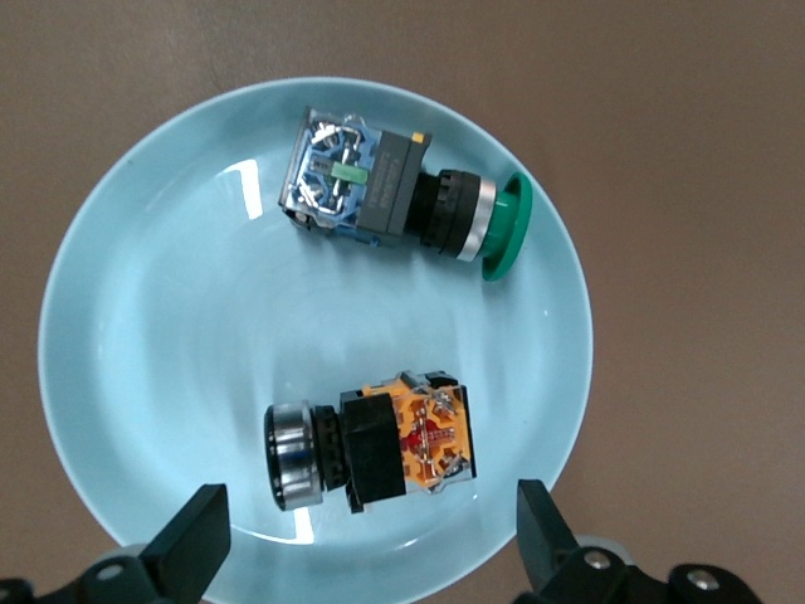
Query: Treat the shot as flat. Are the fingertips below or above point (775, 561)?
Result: above
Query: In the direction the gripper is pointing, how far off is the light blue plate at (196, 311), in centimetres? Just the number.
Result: 1.3
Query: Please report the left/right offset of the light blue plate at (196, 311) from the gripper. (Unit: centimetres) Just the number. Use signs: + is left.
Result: +6.4
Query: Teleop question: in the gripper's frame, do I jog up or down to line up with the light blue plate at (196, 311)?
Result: up
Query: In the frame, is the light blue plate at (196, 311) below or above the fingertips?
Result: above
